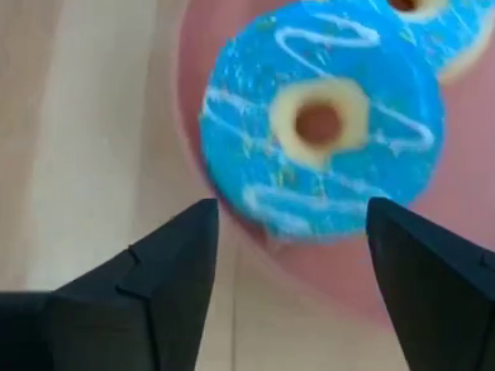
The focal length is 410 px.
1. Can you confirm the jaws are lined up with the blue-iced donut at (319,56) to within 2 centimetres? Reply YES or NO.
NO
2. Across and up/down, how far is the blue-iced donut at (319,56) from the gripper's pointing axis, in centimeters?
0.9 centimetres to the right, then 3.8 centimetres up
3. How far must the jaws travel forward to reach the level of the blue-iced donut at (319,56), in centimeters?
3.5 centimetres
